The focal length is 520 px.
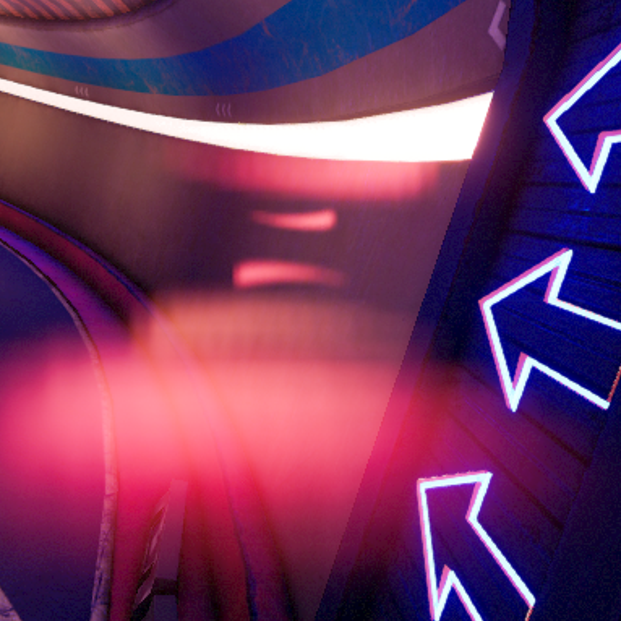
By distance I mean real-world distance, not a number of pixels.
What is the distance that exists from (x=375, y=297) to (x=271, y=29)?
290 inches

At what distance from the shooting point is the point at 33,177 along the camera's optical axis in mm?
29151

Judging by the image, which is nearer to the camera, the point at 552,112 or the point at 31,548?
the point at 552,112

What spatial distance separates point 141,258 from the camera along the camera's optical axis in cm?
2149

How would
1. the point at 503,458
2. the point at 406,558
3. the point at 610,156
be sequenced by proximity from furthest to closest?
the point at 406,558
the point at 503,458
the point at 610,156

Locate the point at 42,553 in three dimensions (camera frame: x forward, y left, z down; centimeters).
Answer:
(891, 439, 389)

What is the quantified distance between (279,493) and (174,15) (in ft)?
44.2

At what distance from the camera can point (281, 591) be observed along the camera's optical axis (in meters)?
7.91

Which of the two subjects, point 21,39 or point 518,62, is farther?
point 21,39

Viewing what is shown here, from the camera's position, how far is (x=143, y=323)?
61.7 feet

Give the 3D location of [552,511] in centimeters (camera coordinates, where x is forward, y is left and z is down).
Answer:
(289, -124, 101)

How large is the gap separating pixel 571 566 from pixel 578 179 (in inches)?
84.9

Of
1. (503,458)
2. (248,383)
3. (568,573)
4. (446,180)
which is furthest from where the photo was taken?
(248,383)

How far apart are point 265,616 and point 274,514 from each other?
1811mm

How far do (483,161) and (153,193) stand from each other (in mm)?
19692

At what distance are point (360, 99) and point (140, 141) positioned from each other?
1746cm

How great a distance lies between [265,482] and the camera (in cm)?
978

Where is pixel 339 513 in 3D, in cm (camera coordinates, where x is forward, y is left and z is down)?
(689, -34, 247)

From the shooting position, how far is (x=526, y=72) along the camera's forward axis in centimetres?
368

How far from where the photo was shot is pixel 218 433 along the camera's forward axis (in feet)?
38.2

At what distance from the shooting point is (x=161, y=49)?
1778 cm

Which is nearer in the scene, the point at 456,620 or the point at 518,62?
the point at 456,620

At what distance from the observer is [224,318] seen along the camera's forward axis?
14.4m
